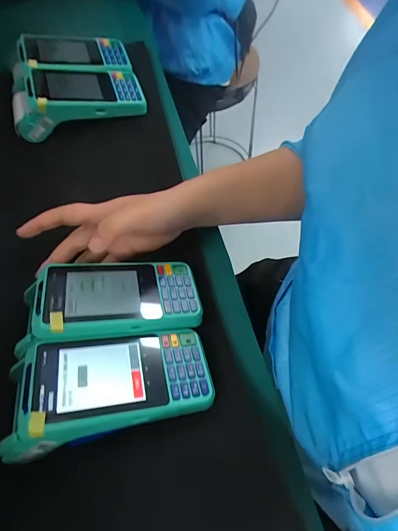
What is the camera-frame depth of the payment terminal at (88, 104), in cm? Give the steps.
Edge pixels: (12, 113), (138, 79)
Physical span parallel to the image plane ≈ 17.6 cm
Apparent span = √((138 - 12)² + (113 - 79)²) = 131 px
Focal length ≈ 340 px
Distance from the camera = focal length · physical span / apparent span = 340 · 17.6 / 131 = 45.7 cm
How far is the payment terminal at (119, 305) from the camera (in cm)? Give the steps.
Edge pixels: (15, 346), (202, 313)
Physical span parallel to the image plane ≈ 18.2 cm
Apparent span = √((202 - 15)² + (346 - 313)²) = 190 px
Distance from the camera = focal length · physical span / apparent span = 340 · 18.2 / 190 = 32.6 cm
